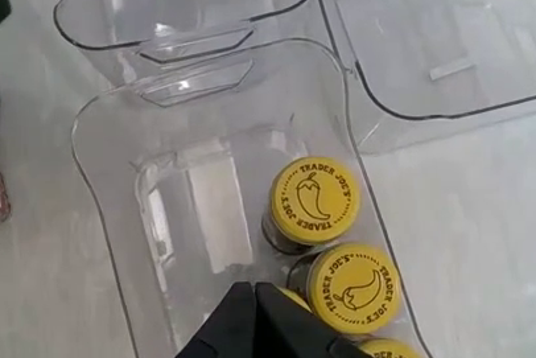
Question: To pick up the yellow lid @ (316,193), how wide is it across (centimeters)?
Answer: 4.9

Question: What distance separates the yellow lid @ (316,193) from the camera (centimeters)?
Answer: 23.8

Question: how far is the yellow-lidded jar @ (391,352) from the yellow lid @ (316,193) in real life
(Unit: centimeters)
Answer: 9.4

